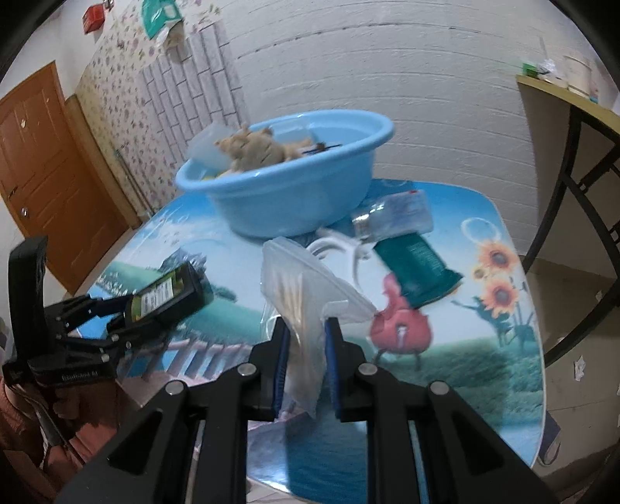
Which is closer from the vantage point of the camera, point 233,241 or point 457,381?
point 457,381

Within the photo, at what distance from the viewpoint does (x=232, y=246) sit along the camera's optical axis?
0.872 ft

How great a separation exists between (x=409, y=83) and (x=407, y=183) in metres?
0.452

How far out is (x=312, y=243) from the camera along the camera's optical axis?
240 millimetres

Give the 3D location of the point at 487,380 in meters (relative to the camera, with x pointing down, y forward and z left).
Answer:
(0.079, 0.109, -0.120)

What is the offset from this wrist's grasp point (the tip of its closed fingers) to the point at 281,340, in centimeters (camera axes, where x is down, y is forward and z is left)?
(-0.3, -3.2, 1.2)

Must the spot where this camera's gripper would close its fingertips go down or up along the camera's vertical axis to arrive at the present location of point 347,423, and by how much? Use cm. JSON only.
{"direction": "down", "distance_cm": 6.0}

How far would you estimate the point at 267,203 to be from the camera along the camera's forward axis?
0.197 m

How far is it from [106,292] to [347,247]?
0.350 meters

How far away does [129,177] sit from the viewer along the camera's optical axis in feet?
3.482

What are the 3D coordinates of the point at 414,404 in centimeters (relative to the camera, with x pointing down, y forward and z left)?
(4.7, 6.2, -3.5)

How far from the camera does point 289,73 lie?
1.897ft

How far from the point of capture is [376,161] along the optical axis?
713 mm

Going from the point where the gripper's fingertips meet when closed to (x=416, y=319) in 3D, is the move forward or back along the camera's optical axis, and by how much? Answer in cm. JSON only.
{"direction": "forward", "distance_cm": 2.8}

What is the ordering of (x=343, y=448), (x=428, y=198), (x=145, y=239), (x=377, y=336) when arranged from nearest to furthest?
(x=343, y=448)
(x=377, y=336)
(x=428, y=198)
(x=145, y=239)

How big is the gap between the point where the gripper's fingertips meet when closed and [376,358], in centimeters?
5.5

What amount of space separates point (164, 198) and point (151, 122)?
58.4cm

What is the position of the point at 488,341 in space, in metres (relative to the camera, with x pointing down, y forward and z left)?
(0.057, 0.127, -0.131)

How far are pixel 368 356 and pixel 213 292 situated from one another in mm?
154

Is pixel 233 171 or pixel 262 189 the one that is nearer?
pixel 262 189

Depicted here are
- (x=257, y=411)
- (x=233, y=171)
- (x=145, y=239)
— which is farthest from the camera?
(x=145, y=239)

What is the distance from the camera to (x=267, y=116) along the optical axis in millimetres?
726

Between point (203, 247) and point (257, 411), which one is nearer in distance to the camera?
point (257, 411)

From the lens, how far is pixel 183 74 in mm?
652

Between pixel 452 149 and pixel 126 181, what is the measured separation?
2.112 metres

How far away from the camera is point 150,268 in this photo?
277mm

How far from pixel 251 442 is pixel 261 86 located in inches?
35.05
